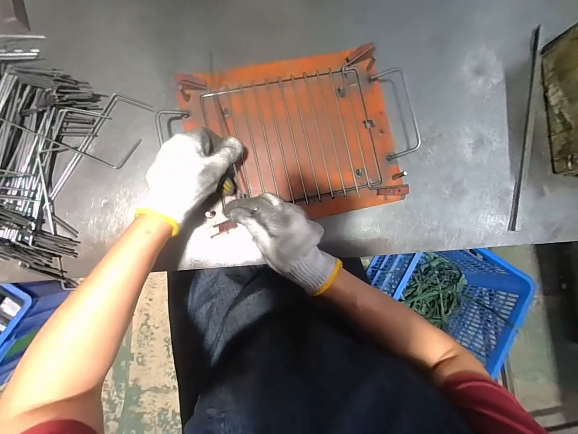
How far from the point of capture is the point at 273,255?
315 millimetres

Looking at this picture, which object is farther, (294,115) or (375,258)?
(375,258)

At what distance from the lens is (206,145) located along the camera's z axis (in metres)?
0.326

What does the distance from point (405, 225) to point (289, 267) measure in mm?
226

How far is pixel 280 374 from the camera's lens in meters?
0.280

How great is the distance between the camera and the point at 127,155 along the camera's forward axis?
0.401m

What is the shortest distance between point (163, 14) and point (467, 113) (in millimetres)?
509

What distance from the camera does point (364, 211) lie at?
426 millimetres

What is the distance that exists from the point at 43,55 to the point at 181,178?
1.070ft

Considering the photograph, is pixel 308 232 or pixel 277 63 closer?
pixel 308 232

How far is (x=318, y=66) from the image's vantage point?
0.420 m

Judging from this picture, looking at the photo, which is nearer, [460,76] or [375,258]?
[460,76]

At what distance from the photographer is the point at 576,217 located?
0.460m

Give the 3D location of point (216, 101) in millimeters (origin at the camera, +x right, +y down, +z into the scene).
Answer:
(-107, -170, 401)

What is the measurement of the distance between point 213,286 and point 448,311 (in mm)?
981

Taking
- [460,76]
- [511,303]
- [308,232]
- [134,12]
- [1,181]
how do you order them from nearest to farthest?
[308,232] → [1,181] → [134,12] → [460,76] → [511,303]

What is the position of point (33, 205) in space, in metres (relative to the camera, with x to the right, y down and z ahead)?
(-0.352, -0.016, 0.376)

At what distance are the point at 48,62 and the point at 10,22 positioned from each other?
61 mm

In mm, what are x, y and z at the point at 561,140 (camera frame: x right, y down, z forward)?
(441, -123, 441)

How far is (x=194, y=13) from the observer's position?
1.374 feet

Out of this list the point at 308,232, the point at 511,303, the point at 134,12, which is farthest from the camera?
the point at 511,303

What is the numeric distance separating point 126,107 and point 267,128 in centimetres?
20.9

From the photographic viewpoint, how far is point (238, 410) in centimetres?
24.7
